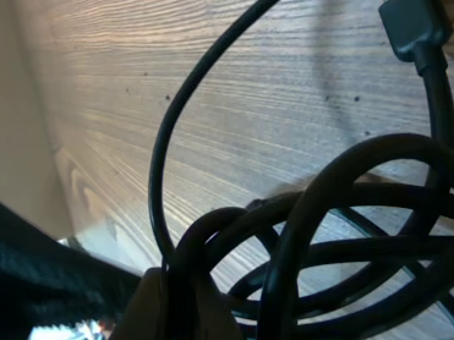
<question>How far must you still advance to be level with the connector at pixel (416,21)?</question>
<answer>Roughly 46 mm.</answer>
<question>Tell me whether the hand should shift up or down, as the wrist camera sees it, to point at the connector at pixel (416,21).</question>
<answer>Up.</answer>
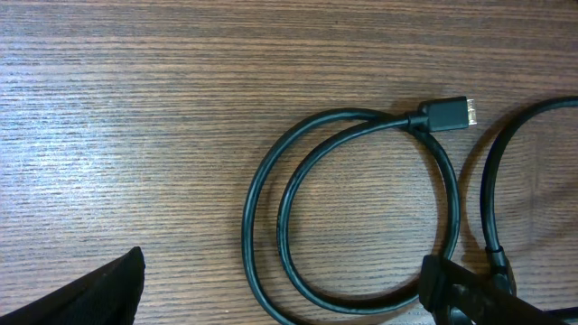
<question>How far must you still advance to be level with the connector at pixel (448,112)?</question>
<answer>Roughly 64 mm.</answer>
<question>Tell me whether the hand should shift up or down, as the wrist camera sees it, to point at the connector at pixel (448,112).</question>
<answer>Up.</answer>
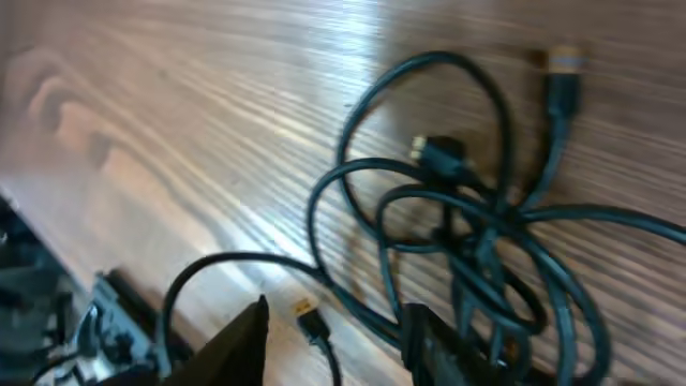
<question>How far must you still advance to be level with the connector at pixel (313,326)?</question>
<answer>Roughly 98 mm.</answer>
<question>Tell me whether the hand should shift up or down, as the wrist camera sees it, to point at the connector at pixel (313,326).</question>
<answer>Down.</answer>
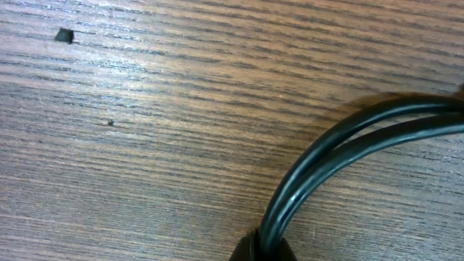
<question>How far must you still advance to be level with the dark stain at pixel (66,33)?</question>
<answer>Roughly 16 mm.</answer>
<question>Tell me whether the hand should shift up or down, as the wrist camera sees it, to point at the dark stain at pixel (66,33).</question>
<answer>Up.</answer>
